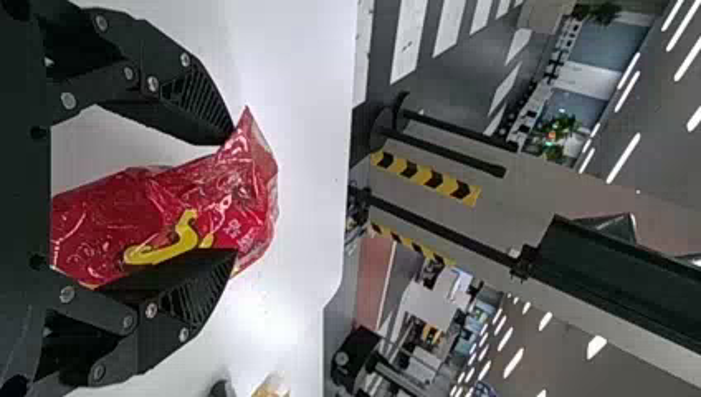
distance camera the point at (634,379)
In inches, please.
approximately 144.4 inches

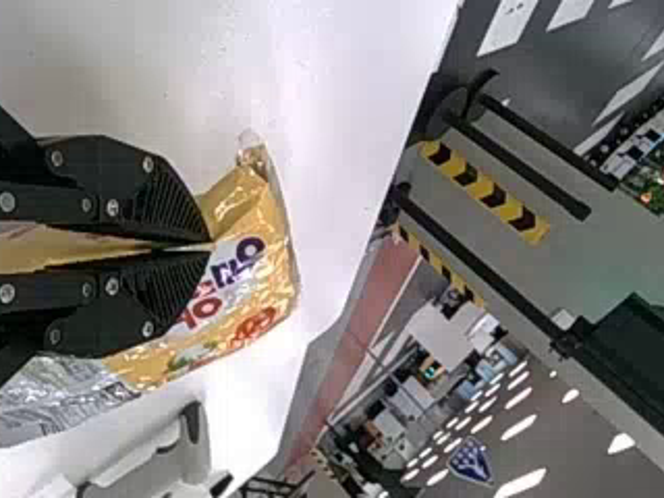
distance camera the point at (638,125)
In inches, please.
approximately 333.2 inches

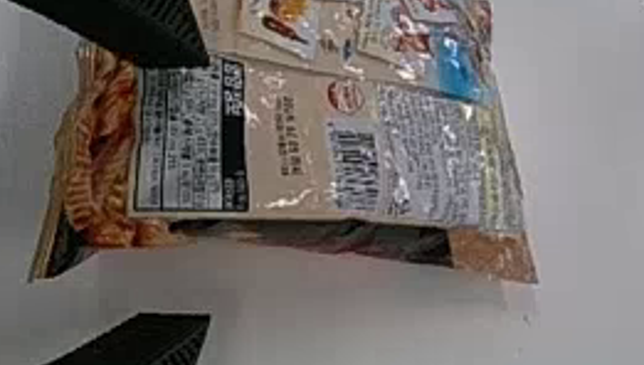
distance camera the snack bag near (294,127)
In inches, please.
approximately 8.0 inches

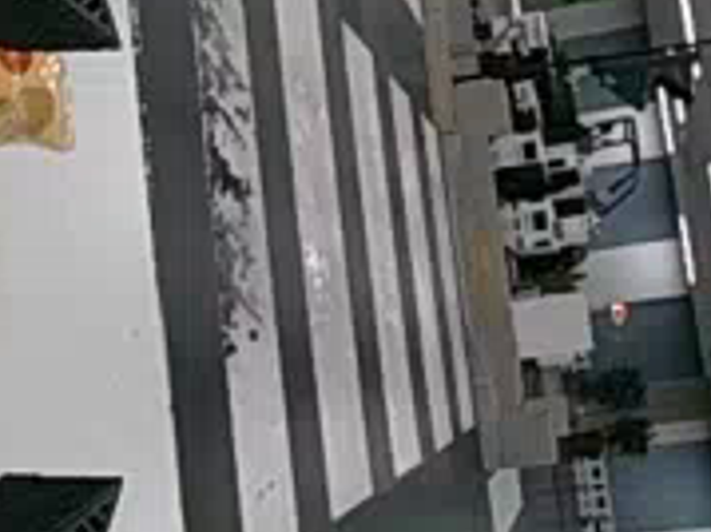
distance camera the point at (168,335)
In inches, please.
approximately 85.7 inches

